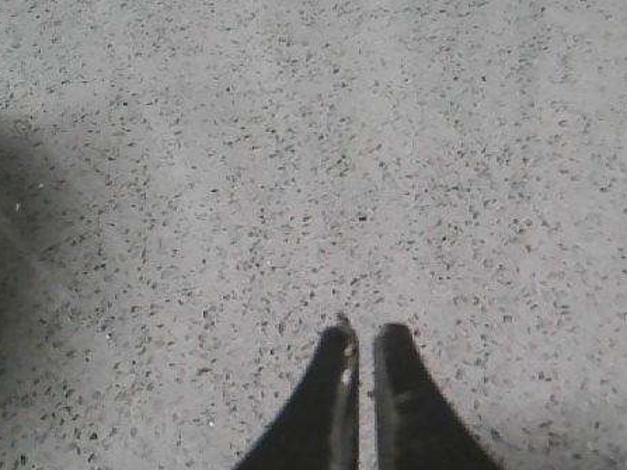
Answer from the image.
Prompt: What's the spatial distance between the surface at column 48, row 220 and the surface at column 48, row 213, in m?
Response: About 0.004 metres.

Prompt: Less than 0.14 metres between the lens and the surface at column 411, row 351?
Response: Yes.

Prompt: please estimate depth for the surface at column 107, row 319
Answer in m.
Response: About 0.239 metres.

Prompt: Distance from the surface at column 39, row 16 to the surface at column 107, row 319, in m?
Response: About 0.200 metres.

